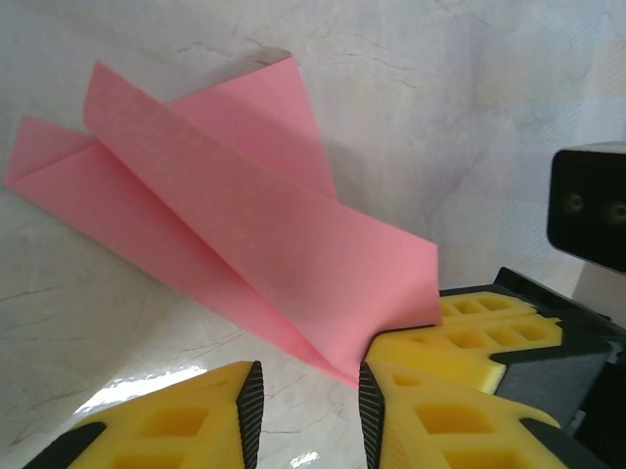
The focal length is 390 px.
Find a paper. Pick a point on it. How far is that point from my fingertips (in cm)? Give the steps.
Where the fingertips would meet: at (310, 381), depth ≈ 9.3 cm
Paper: at (211, 191), depth ≈ 9.9 cm
Forward = object depth − fingertip depth = 9.9 − 9.3 = 0.6 cm
Right of the fingertips ≈ -2.5 cm
Down from the fingertips ≈ -4.7 cm
Total distance = √(forward² + right² + down²) = √(0.6² + (-2.5)² + (-4.7)²) = 5.4 cm
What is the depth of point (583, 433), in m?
0.128
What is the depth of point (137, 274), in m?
0.094
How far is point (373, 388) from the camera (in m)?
0.077
